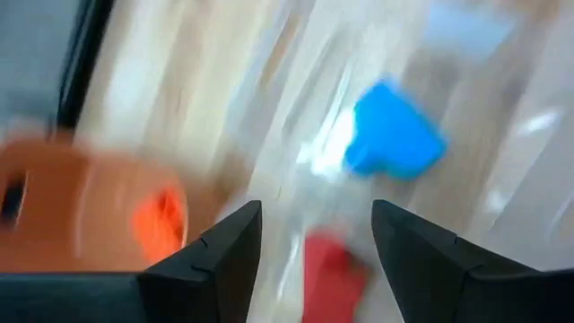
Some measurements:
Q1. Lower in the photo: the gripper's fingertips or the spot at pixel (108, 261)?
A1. In the photo, the spot at pixel (108, 261) appears lower than the gripper's fingertips.

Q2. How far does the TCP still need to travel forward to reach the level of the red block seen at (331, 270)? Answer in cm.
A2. 9.0 cm from the fingertips.

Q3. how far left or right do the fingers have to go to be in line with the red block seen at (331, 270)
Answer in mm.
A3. Looks like 22 mm right.

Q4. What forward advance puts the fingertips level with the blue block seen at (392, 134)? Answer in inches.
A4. Around 3.4 in to go.

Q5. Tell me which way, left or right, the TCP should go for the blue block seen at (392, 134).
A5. That's right.

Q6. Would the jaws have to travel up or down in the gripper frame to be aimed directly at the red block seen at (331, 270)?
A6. Shift down.

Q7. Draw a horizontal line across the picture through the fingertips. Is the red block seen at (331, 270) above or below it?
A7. The red block seen at (331, 270) appears below the fingertips in the picture.

